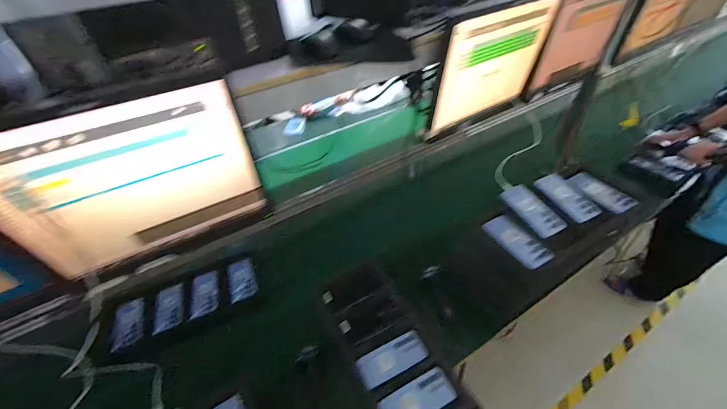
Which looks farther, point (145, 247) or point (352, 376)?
point (352, 376)

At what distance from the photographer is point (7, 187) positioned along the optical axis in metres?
0.406

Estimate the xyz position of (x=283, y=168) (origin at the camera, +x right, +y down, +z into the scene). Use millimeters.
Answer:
(-374, -169, 1451)

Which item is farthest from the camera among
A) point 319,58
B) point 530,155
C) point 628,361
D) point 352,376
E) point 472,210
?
point 628,361

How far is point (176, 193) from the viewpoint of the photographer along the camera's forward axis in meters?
0.708

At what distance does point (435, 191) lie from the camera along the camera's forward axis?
107.1 cm

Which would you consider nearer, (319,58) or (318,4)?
(319,58)

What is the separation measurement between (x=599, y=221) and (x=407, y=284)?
0.551m

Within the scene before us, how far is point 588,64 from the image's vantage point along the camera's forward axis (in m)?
1.008

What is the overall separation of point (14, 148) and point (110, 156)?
10.2cm

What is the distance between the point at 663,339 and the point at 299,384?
5.604 feet

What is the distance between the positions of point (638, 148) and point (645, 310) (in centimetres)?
78.9

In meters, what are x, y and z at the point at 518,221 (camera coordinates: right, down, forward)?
(0.421, 0.047, 0.846)

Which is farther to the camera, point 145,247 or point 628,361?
point 628,361

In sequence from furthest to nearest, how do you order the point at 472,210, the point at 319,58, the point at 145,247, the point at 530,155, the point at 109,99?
the point at 530,155
the point at 472,210
the point at 319,58
the point at 145,247
the point at 109,99

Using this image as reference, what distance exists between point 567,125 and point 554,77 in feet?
1.106

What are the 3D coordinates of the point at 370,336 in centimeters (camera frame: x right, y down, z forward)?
(2.0, 35.3, 82.8)

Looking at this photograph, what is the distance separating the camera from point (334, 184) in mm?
1438

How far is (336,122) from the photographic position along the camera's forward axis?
199.1 cm

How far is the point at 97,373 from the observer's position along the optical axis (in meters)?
0.693

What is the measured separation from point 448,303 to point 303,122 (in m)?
1.405

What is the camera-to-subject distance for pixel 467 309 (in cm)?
86.8

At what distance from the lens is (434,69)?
0.667 m
